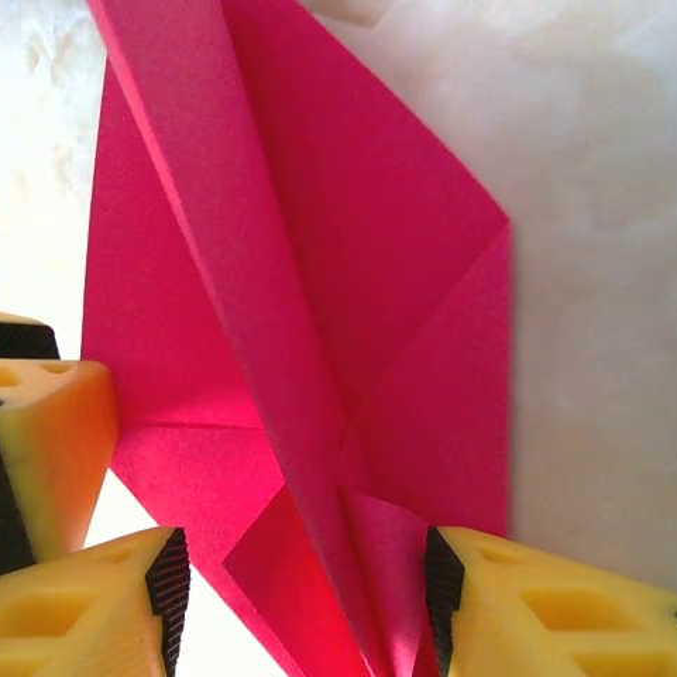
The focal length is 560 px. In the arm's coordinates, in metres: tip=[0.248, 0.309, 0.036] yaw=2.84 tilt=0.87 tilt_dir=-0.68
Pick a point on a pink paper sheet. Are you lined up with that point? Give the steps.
Pink paper sheet: at (298, 302)
Going straight down, the gripper lands at: (322, 546)
Gap right in the image ~ -0.014 m
Gap up in the image ~ 0.042 m
Image right, in the arm's axes = (cos(yaw), sin(yaw)) = (cos(2.84), sin(2.84)) = (-0.955, 0.297)
Image up, in the arm's axes = (-sin(yaw), cos(yaw)) = (-0.297, -0.955)
Move = gap right * image right + gap up * image up = -0.014 * (-0.955, 0.297) + 0.042 * (-0.297, -0.955) = (0.001, -0.044) m
New position = tip + move = (0.248, 0.309) + (0.001, -0.044) = (0.249, 0.265) m
Length of the move = sqrt(0.001**2 + (-0.044)**2) = 0.044 m
Lined up (within 0.02 m)? 0.044 >= 0.02, so no
